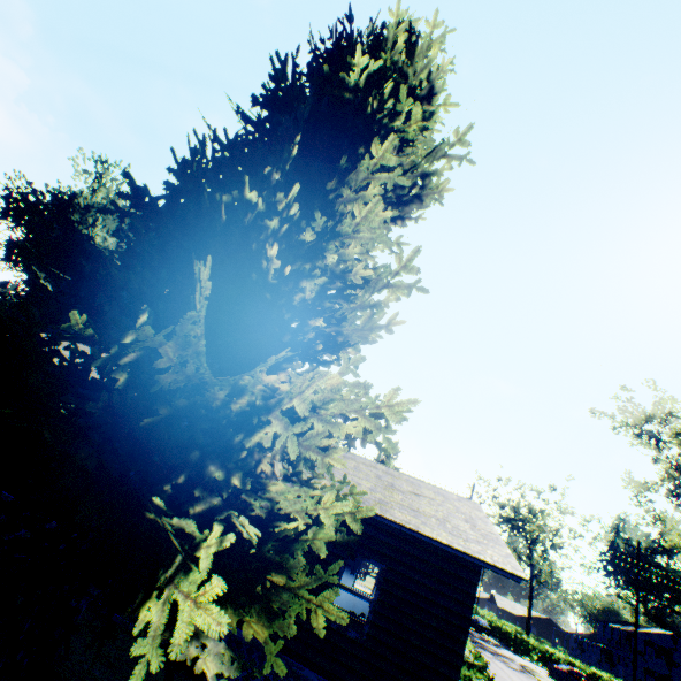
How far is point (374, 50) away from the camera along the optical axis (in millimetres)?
11316

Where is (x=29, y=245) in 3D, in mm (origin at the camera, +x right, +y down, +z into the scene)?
(-19289, -5904, 23064)

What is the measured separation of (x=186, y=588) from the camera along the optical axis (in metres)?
4.09

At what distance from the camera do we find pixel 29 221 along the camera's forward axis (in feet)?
83.7

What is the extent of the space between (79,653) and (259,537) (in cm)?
504

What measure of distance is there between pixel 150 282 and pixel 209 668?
259 inches

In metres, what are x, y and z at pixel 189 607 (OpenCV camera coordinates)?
(-1.57, 2.78, 3.87)

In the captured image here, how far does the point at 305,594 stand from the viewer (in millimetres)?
5085

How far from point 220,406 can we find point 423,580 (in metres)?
7.04

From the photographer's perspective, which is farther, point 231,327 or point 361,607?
point 361,607

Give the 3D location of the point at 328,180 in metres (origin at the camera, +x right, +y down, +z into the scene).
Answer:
(-0.31, -4.24, 9.68)

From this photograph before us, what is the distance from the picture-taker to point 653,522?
22323 mm

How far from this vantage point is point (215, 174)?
26.6 ft

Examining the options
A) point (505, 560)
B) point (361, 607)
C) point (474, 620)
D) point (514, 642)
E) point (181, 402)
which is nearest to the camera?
point (181, 402)

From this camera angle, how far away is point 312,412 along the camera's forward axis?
718 centimetres

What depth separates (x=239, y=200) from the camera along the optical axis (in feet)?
21.4

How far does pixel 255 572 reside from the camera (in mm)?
5258

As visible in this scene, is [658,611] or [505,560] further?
[658,611]

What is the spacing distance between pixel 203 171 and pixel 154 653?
6.51 m

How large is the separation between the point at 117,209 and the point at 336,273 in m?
5.38

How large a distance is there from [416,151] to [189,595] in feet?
38.7

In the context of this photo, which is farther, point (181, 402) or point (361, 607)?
point (361, 607)

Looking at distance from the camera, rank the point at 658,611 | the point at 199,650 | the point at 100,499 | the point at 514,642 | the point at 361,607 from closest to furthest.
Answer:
the point at 199,650 < the point at 100,499 < the point at 361,607 < the point at 514,642 < the point at 658,611
